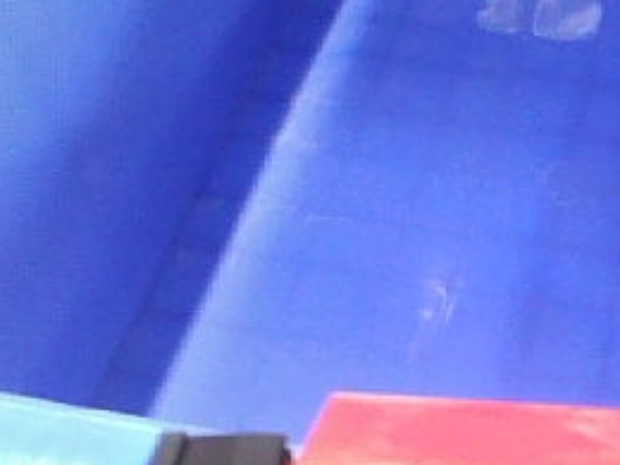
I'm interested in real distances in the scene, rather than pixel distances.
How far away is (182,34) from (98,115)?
0.226ft

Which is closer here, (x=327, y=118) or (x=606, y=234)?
(x=606, y=234)

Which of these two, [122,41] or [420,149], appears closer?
[122,41]

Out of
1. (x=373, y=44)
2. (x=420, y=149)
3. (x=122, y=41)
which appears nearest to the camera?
(x=122, y=41)

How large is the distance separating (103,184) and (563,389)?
0.18m

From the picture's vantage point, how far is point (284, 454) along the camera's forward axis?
0.10 meters

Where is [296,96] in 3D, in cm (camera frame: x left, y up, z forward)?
(0.6, 6.2, 54.1)

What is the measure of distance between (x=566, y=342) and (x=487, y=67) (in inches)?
6.19

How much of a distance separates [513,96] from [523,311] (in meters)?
0.12

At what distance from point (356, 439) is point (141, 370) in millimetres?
360

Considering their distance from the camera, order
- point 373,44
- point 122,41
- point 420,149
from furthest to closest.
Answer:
point 373,44 → point 420,149 → point 122,41

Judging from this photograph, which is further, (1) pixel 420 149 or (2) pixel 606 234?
(1) pixel 420 149

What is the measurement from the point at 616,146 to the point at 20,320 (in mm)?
252

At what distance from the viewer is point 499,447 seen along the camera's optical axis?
0.337 ft

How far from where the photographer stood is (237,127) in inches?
20.97

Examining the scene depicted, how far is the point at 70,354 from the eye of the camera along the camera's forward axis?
1.425 ft

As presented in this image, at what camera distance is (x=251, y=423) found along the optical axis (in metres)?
0.44

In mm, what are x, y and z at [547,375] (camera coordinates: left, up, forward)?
(-87, -53, 428)

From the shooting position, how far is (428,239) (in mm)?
478

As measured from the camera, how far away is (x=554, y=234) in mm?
470

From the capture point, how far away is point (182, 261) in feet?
1.60

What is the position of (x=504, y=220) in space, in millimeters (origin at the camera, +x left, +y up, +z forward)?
(-80, 5, 478)

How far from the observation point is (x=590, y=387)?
422mm
